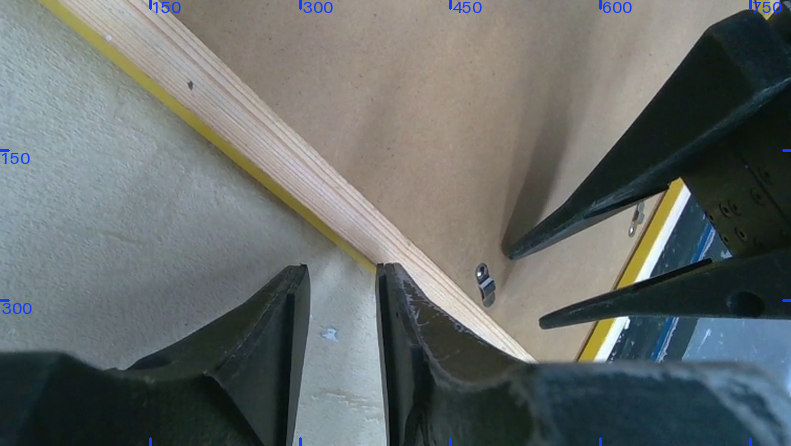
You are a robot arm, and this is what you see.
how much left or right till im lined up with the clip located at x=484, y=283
0.060 metres to the right to line up with the clip located at x=484, y=283.
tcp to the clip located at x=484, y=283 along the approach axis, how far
Something like 0.027 metres.
